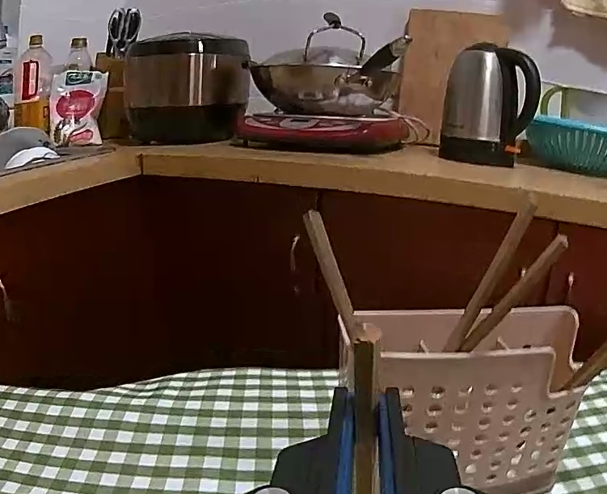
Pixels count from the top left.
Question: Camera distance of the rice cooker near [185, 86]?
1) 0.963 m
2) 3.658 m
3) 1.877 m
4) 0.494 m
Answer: 1) 0.963 m

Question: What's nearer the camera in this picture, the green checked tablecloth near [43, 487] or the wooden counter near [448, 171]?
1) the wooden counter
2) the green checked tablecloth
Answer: 2) the green checked tablecloth

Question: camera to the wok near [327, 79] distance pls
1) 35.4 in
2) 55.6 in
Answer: 1) 35.4 in

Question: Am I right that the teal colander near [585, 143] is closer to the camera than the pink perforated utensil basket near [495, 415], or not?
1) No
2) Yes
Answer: 1) No

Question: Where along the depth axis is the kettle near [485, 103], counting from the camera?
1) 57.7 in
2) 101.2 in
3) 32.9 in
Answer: 3) 32.9 in

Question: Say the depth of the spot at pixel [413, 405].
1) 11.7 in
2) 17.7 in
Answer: 1) 11.7 in

